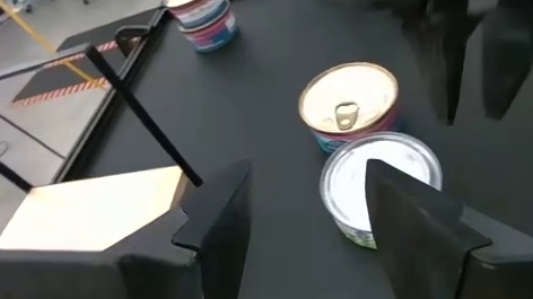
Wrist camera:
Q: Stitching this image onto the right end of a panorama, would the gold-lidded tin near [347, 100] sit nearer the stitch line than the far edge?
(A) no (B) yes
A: (A)
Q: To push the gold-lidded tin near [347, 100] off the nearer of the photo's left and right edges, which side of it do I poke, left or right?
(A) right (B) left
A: (B)
